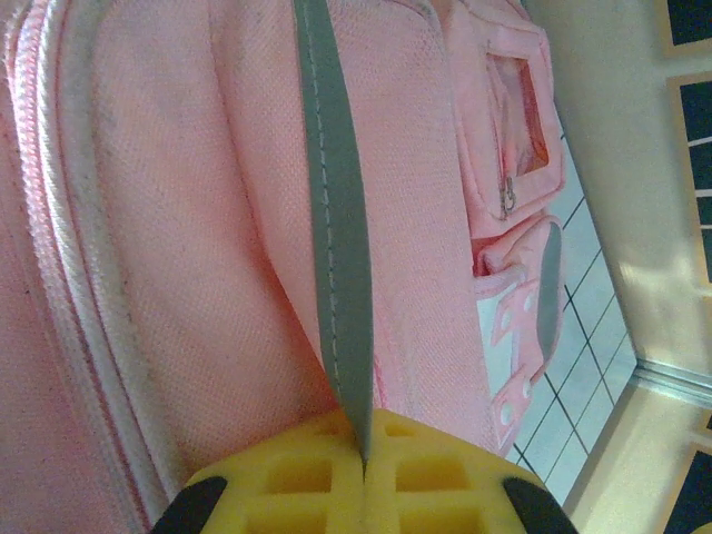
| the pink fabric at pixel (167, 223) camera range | 0.081 m |
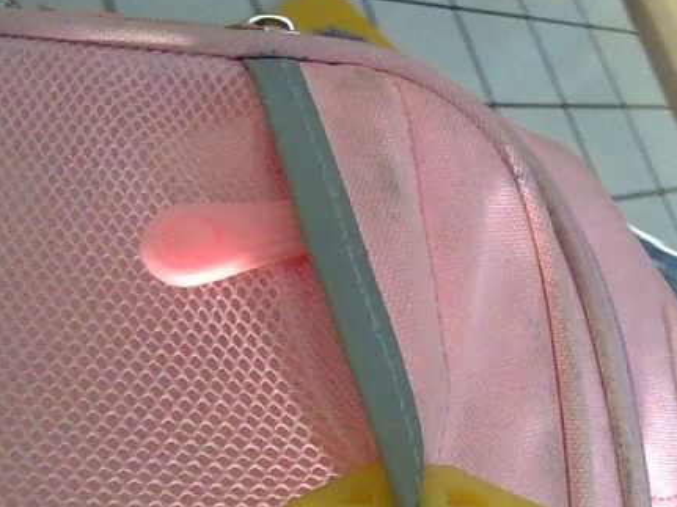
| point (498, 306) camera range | 0.139 m |
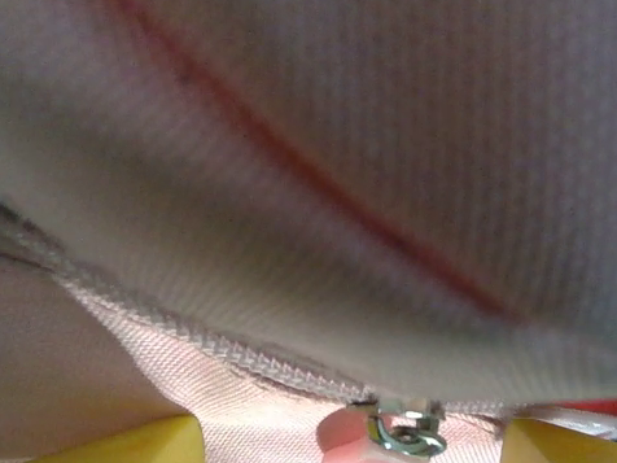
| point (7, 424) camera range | 0.089 m |
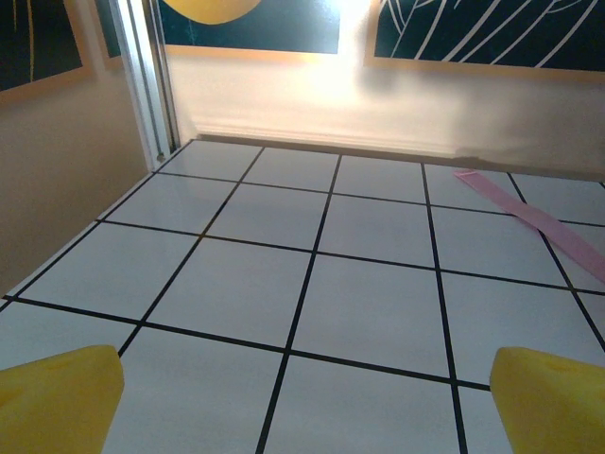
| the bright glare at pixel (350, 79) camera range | 0.444 m |
